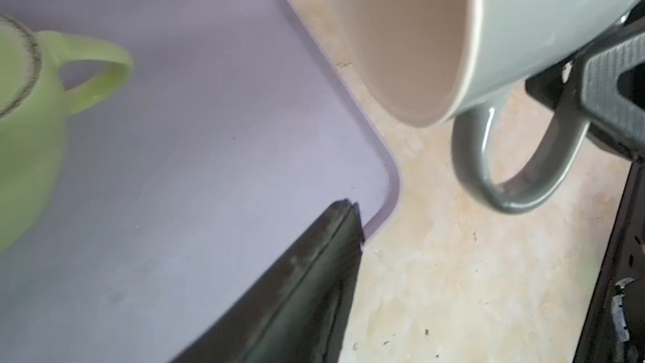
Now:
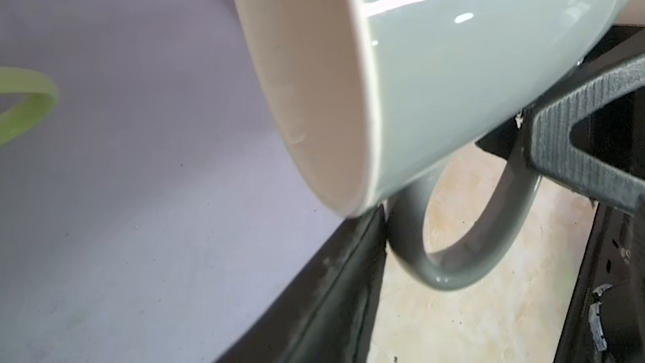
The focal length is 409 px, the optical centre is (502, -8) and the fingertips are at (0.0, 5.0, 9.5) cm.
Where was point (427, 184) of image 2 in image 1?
[489, 114]
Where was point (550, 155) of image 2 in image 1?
[599, 99]
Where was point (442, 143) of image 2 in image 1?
[510, 72]
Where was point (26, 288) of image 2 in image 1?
[106, 238]
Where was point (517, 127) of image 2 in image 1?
[562, 79]
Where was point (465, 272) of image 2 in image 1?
[525, 199]
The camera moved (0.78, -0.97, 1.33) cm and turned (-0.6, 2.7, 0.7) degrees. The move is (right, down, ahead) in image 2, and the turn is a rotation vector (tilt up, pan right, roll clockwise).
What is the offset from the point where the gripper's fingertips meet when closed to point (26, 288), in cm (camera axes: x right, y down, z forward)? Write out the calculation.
In image 1: (106, 238)
Lens distortion: small
Without the rotation = (106, 238) rotated by (0.6, -2.7, -0.7) degrees = (73, 249)
Parallax in x = 73 - 26 = 47 px
Pixels from centre = 73 - 502 = -429 px
Depth = (focal length * move right - pixels from centre * move ahead) / parallax = (409 * 0.78 - (-429) * 1.33) / 47 = (319.02 - (-570.57)) / 47 = 889.59 / 47 = 18.9 cm
Right of the camera: about -22.1 cm
Down from the camera: about 12.9 cm
From the fingertips = (right, down, depth) - fingertips = (-22.1, 12.9, 18.9) - (0.0, 5.0, 9.5) = (-22.1, 7.9, 9.4) cm
Would the fingertips close on that exact spot? no
